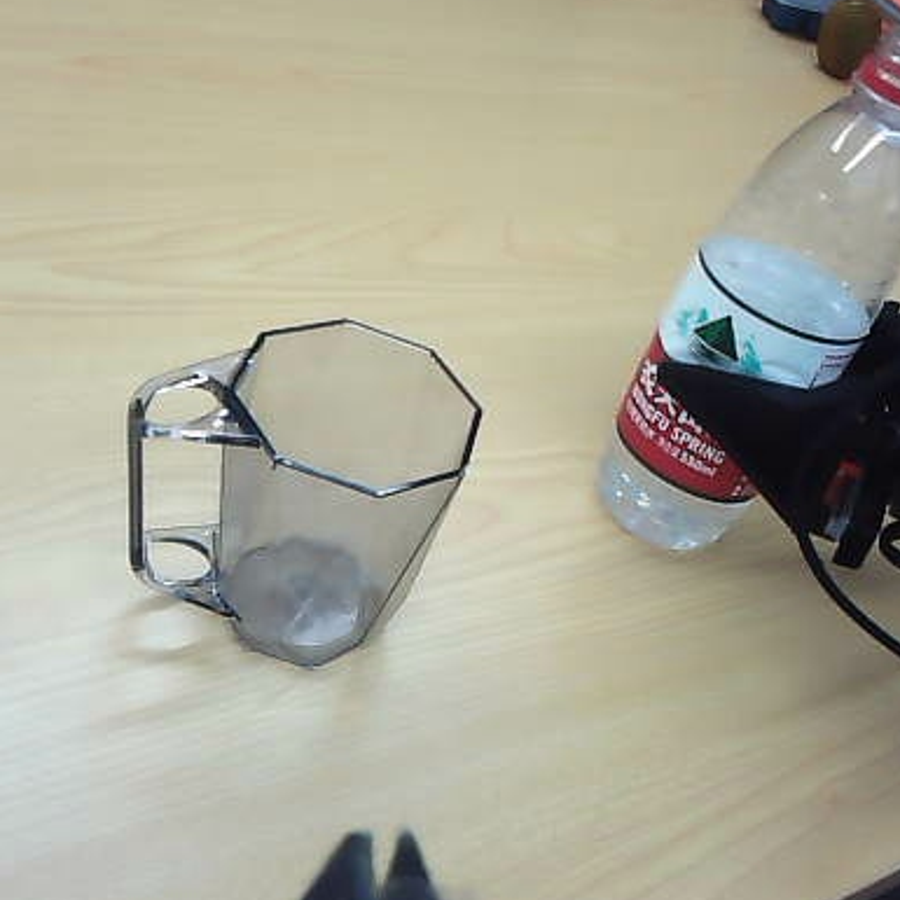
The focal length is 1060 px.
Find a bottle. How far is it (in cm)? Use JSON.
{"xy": [777, 298], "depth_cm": 38.1}
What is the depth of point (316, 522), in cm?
32.2
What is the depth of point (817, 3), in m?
1.07
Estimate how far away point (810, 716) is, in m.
0.44
